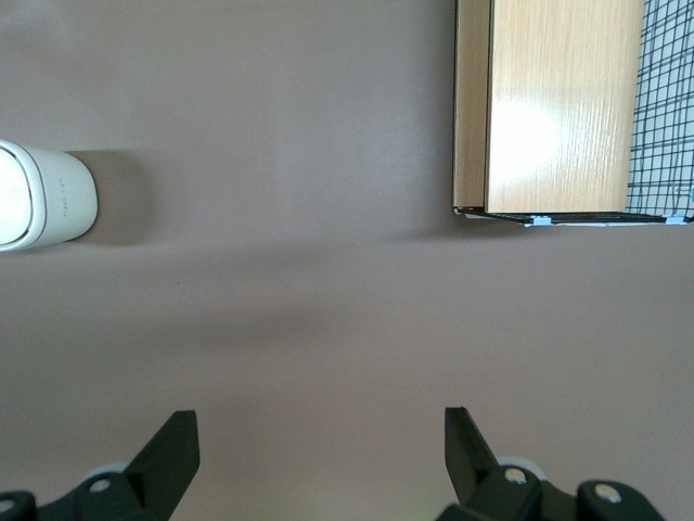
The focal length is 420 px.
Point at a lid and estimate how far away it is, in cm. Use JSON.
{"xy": [15, 195], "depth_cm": 46.4}
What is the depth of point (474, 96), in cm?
51.7
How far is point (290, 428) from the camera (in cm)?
66.1
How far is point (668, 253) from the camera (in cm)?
62.5
